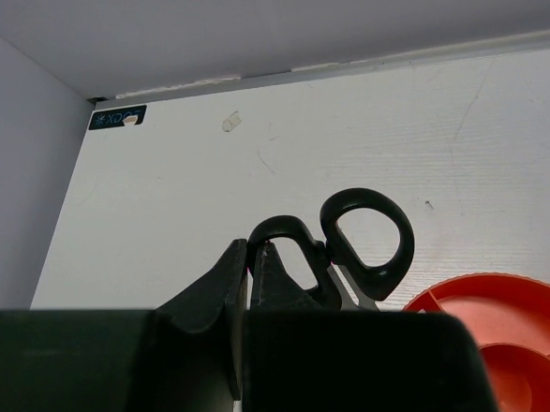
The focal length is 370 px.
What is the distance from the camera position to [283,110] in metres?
0.468

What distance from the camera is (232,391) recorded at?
0.237 feet

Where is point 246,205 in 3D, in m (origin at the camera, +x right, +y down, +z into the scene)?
(-0.033, -0.001, 0.436)

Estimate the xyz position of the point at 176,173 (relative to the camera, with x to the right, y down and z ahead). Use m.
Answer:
(-0.132, -0.043, 0.492)

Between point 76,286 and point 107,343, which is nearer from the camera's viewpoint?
point 107,343

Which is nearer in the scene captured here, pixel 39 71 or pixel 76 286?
pixel 76 286

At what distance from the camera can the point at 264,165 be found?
44.8 cm

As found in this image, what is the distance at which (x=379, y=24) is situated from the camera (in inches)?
16.45

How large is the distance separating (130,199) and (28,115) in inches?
8.56

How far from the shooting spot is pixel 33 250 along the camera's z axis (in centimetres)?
53.7

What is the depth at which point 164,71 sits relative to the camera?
537mm

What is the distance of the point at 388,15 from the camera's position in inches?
15.92

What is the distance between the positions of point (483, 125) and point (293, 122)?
0.207 metres

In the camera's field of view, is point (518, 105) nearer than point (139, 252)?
Yes

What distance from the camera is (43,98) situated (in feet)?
1.854

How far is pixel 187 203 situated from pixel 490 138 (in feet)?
1.136

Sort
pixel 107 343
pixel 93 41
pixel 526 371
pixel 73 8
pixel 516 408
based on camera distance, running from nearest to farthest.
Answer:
pixel 107 343, pixel 526 371, pixel 516 408, pixel 73 8, pixel 93 41

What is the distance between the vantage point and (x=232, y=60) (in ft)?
1.637

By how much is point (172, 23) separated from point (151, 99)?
0.476ft

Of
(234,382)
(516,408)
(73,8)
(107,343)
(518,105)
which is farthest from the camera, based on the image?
(73,8)

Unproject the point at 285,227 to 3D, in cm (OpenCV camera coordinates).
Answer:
(0.4, 0.8, 14.2)

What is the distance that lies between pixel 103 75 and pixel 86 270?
299mm

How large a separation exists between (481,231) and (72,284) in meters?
0.493
